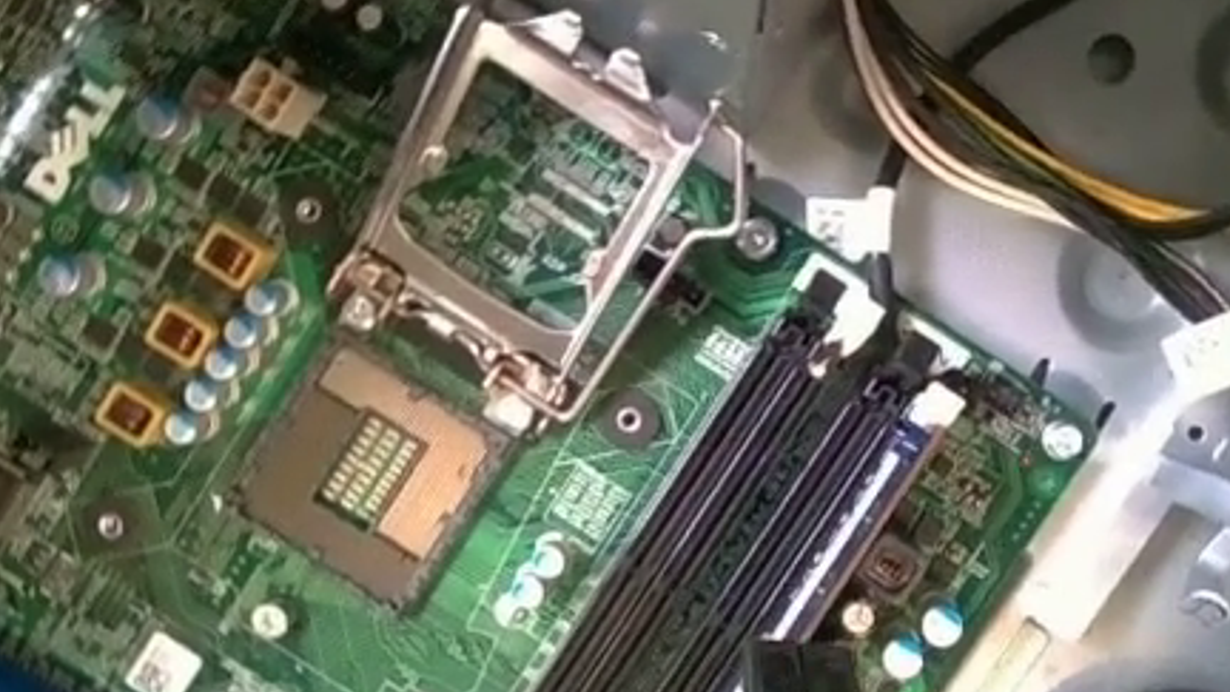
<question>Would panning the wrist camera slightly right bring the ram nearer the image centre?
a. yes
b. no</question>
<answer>a. yes</answer>
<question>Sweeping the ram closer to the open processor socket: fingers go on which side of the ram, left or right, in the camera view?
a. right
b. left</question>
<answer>a. right</answer>
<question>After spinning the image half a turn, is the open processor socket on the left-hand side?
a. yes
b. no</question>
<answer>b. no</answer>
